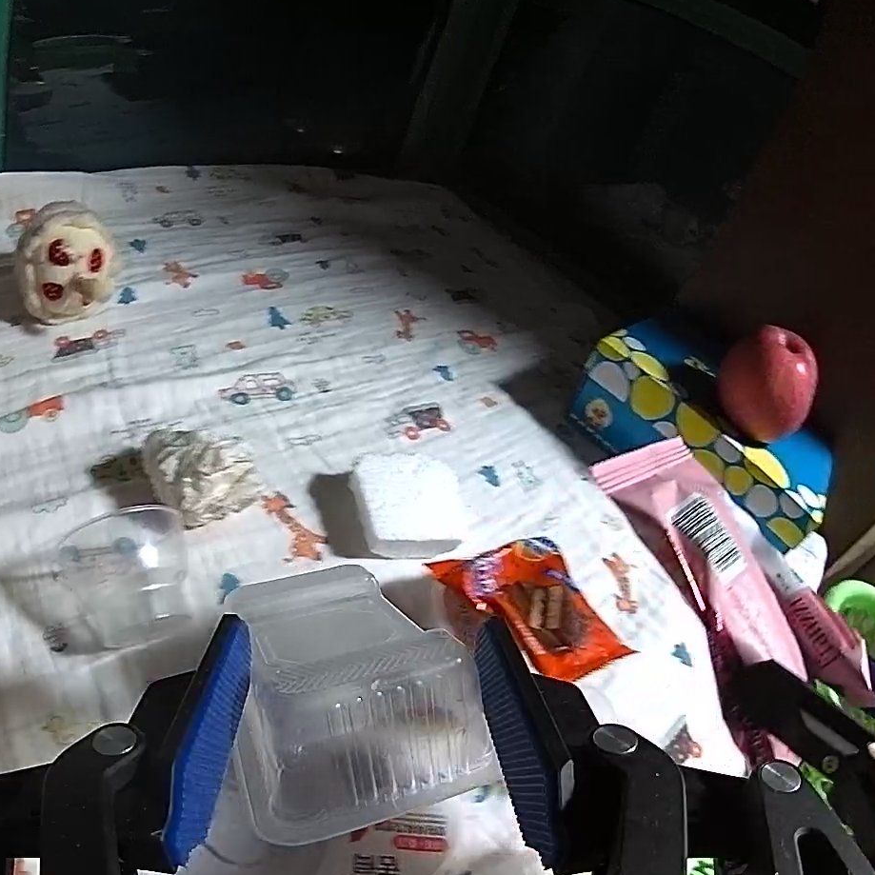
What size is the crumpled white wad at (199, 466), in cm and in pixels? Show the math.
True span ~ 5.1 cm
Endpoints: (186, 429), (218, 520)
Span in pixels = sqrt((218 - 186)**2 + (520 - 429)**2) = 96 px
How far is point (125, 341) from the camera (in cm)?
40.4
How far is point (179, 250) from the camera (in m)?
0.51
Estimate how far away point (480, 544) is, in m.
0.36
